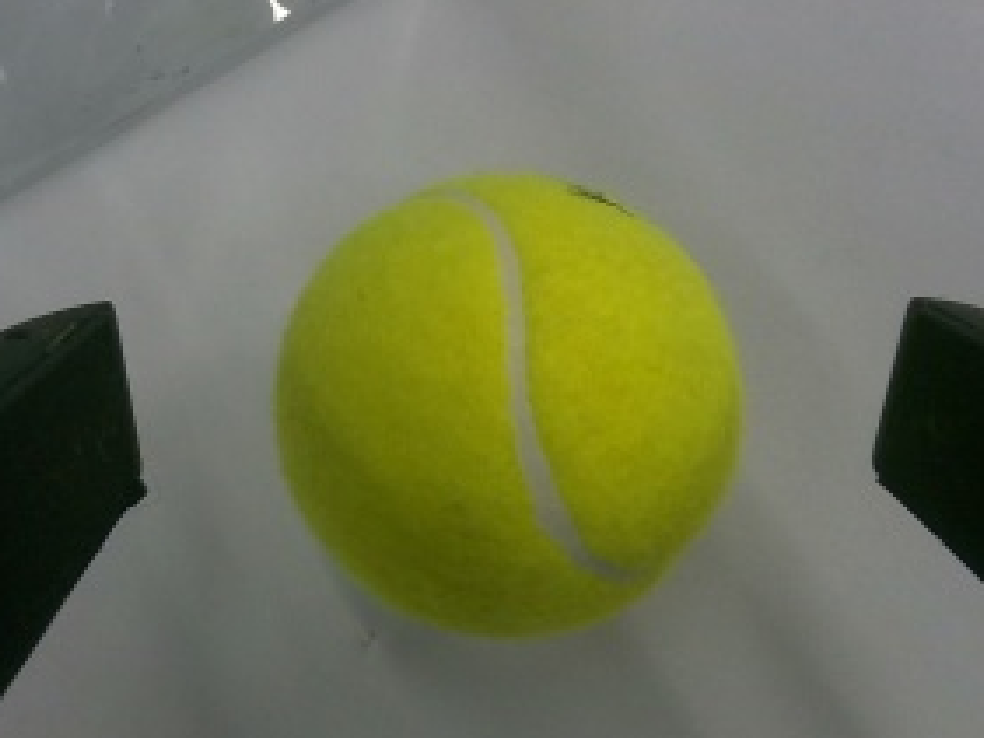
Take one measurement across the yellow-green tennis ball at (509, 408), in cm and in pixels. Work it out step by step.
Real size ≈ 6.0 cm
Endpoints: (509, 176), (509, 634)
Size in the image = 634 − 176 = 458 px
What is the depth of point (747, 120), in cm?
16.0
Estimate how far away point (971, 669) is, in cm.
13.4
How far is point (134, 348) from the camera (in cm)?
15.5
